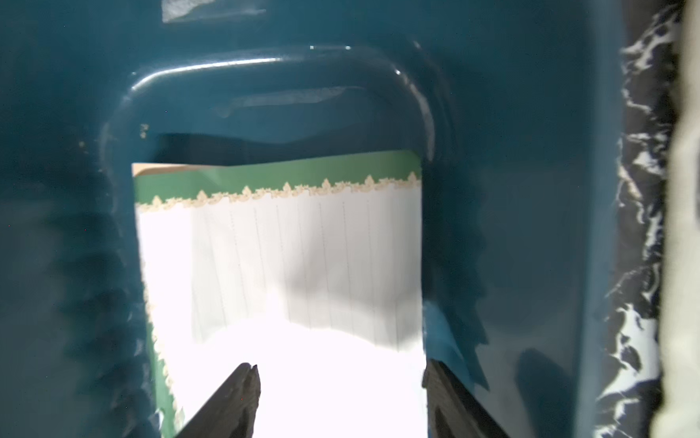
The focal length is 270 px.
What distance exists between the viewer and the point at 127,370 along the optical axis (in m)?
0.10

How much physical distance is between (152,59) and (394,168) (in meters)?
0.09

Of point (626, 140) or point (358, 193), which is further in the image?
point (626, 140)

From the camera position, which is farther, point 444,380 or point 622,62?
point 622,62

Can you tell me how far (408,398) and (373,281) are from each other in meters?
0.05

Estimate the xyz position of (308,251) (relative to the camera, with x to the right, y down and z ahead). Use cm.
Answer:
(-1.6, 1.2, 9.9)

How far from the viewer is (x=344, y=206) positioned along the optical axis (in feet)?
0.32

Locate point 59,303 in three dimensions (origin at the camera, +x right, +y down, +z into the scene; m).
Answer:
(-0.099, 0.027, 0.087)

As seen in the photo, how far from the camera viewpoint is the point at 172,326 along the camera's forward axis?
0.333 ft

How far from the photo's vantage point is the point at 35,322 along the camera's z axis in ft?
0.26

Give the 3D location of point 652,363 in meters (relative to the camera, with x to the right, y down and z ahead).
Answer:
(0.147, 0.065, 0.132)

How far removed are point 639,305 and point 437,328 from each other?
99 mm

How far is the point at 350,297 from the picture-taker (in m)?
0.10

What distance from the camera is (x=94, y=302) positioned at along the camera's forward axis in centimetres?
9.7

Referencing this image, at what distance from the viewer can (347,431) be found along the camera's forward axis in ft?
0.36

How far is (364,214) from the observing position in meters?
0.10

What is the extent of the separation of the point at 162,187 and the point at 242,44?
0.06m

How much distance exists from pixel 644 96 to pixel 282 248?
16.1 centimetres

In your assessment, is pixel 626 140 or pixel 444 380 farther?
pixel 626 140

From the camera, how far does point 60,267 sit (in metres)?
0.09

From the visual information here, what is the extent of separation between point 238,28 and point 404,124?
2.60 inches
